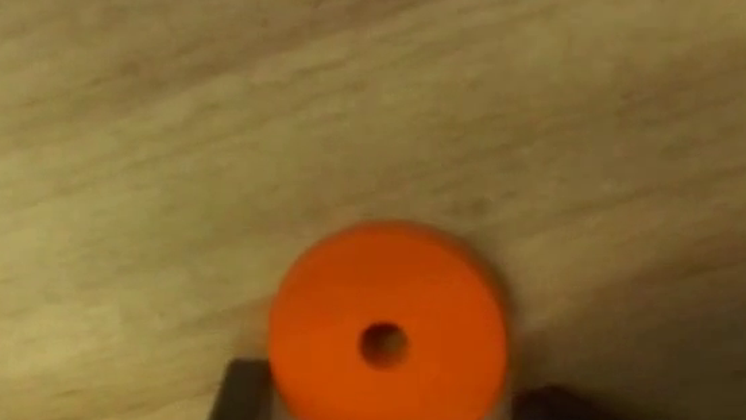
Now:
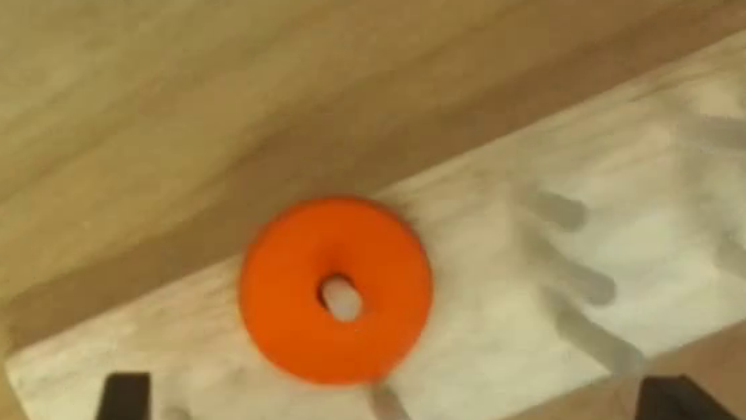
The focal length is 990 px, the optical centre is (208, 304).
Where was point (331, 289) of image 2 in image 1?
moved
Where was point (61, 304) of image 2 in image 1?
out of view
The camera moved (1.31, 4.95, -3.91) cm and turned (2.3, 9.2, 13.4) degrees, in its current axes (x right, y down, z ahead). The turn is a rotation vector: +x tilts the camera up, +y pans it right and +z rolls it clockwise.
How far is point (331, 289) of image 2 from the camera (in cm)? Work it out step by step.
Same point in image 1: it moved, so can't triangulate
Estimated depth ≈ 18.7 cm
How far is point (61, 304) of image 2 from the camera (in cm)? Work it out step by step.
Same point in image 1: out of view, so can't triangulate
Estimated depth ≈ 20.8 cm
